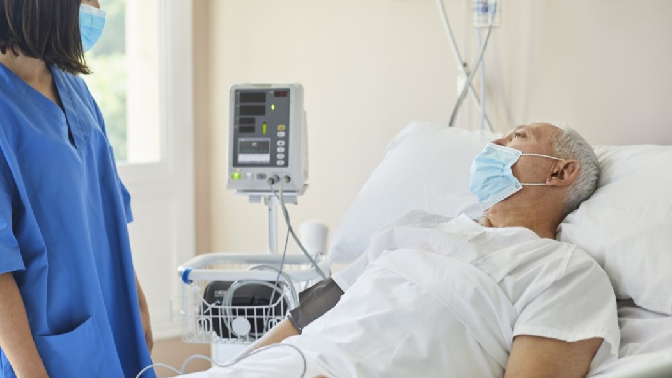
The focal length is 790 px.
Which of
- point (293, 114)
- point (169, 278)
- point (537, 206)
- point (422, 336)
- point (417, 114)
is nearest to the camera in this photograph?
point (422, 336)

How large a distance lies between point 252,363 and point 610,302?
643 millimetres

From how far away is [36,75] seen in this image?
1703 millimetres

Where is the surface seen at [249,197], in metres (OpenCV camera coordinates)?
(-0.24, 0.02, 2.23)

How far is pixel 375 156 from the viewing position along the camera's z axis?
8.80ft

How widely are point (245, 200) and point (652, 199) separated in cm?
179

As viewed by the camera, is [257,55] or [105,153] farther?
[257,55]

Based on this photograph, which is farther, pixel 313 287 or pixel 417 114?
pixel 417 114

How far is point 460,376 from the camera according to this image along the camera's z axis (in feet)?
4.50

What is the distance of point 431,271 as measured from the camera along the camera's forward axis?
1.50 meters

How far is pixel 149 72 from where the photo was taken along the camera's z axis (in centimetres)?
315

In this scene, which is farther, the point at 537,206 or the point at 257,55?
the point at 257,55

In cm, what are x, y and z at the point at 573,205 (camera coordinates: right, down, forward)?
(51, 4, 171)

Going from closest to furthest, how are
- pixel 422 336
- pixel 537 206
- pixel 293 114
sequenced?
pixel 422 336
pixel 537 206
pixel 293 114

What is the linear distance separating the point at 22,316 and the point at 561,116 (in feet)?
4.95

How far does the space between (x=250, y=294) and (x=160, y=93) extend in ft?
4.46

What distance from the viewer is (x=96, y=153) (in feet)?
6.04

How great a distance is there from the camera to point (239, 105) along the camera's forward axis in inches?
86.3

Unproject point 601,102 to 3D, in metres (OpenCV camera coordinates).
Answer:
(0.73, -0.24, 2.18)

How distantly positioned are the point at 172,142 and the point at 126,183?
25 centimetres

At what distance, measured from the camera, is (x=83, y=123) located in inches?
70.3

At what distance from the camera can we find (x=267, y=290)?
2.01m

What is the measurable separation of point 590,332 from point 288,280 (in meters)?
0.79
